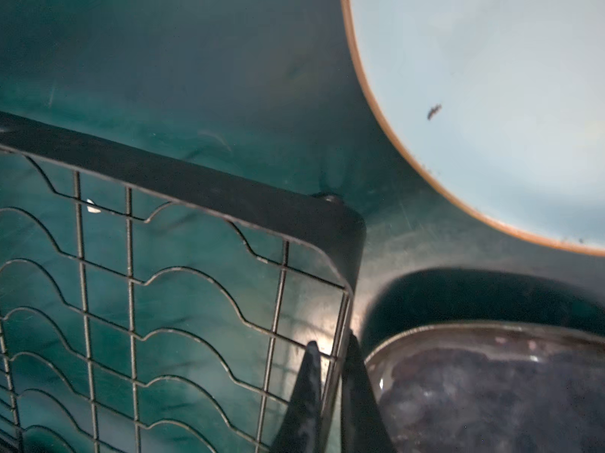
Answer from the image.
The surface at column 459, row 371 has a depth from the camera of 12.3 centimeters.
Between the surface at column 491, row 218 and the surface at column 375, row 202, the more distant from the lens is the surface at column 375, row 202.
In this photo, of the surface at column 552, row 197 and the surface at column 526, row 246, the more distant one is the surface at column 526, row 246.
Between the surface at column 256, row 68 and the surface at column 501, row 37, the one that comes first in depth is the surface at column 501, row 37.
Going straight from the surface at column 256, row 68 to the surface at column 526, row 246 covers 14.7 centimeters.
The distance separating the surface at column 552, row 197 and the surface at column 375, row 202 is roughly 6.6 centimeters.
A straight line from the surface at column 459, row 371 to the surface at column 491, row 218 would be 7.8 centimeters long.
